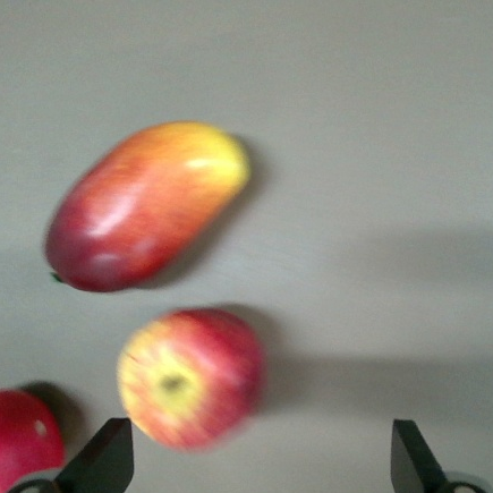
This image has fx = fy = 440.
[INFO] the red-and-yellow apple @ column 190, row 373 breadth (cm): 7.1
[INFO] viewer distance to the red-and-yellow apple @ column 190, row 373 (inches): 8.1
